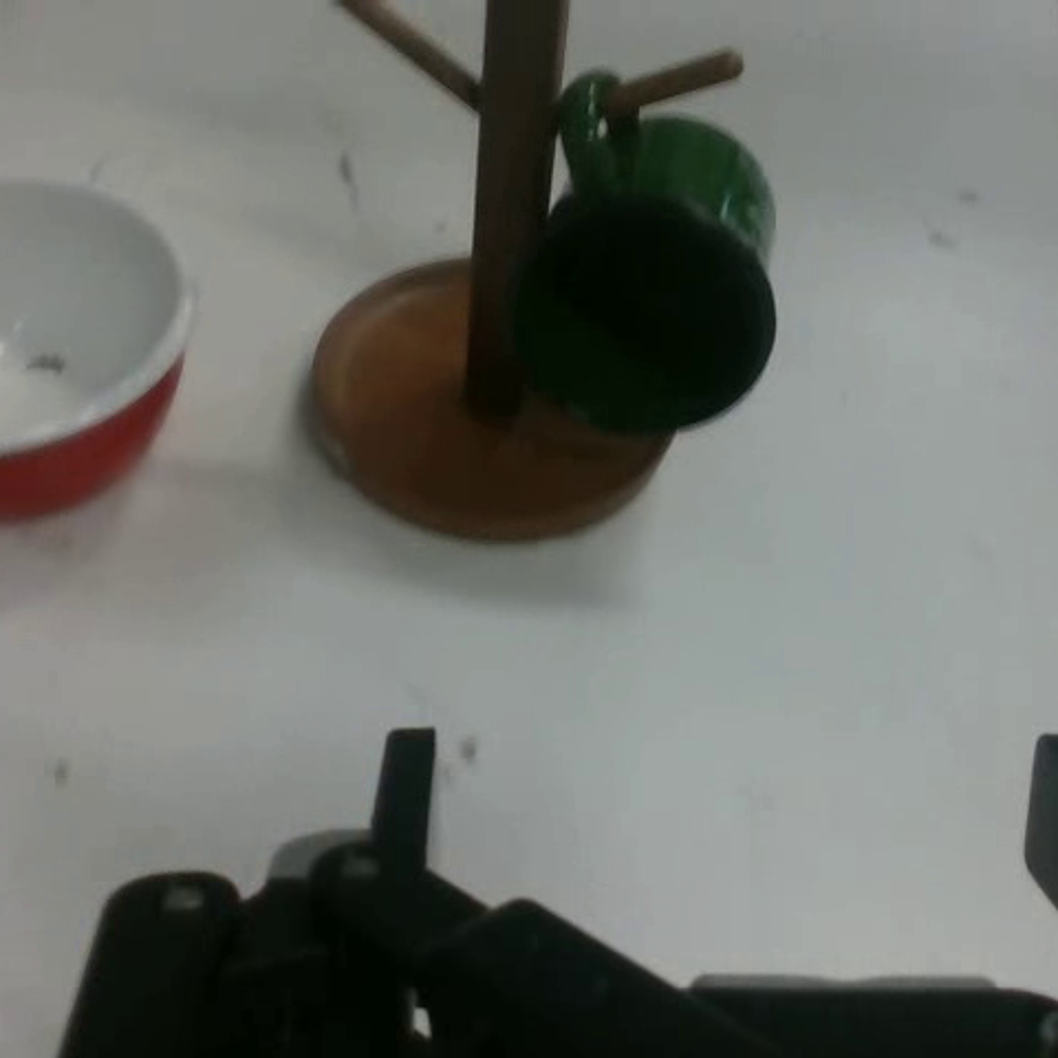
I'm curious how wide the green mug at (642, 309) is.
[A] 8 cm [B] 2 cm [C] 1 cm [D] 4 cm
[A]
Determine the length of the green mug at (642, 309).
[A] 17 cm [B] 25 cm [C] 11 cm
[C]
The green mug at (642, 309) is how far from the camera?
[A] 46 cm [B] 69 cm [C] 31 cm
[A]
